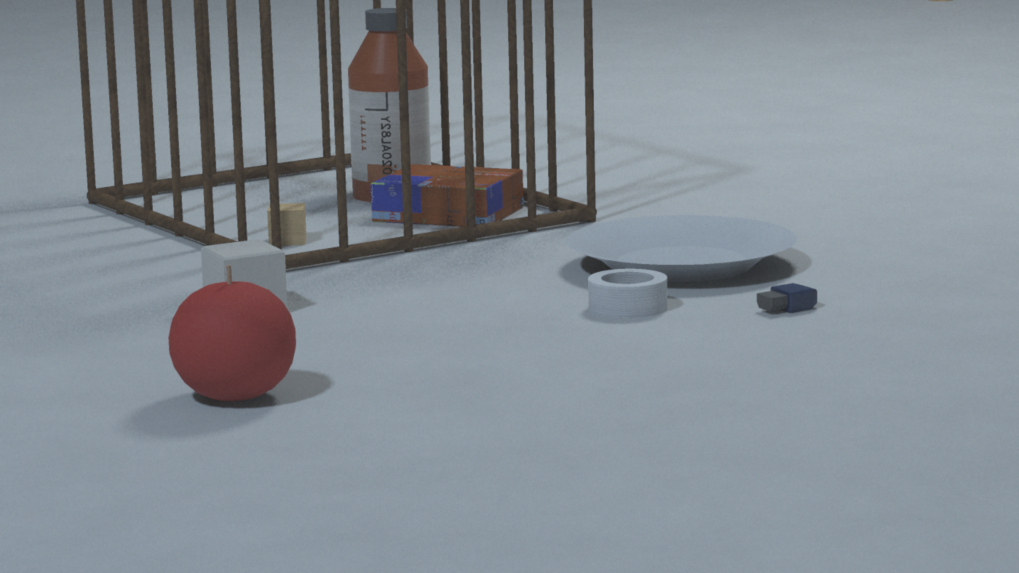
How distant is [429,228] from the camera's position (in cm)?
185.5

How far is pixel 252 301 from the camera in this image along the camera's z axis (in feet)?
4.651

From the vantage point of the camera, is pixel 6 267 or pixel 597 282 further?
pixel 6 267

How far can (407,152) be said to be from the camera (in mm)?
1769

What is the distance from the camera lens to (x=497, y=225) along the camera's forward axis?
1818 mm

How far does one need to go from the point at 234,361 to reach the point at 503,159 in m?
0.718

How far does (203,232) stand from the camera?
1.814 m

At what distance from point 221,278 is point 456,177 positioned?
31.5 cm

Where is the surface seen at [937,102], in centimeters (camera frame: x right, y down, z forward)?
(36.7, -15.8, 230.3)

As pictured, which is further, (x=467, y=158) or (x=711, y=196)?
(x=711, y=196)

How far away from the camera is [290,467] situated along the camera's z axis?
132.1 cm

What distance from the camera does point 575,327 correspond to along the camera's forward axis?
1.577 m

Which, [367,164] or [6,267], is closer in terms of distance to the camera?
[6,267]

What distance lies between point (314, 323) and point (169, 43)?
1.015ft

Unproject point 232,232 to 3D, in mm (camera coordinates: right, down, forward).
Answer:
(-192, -38, 1860)

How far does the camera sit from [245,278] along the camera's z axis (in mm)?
1610

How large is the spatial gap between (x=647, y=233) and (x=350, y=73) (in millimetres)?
292

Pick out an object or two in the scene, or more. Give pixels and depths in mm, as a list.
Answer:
- bottle (383, 105): 1929 mm
- block (290, 224): 1810 mm
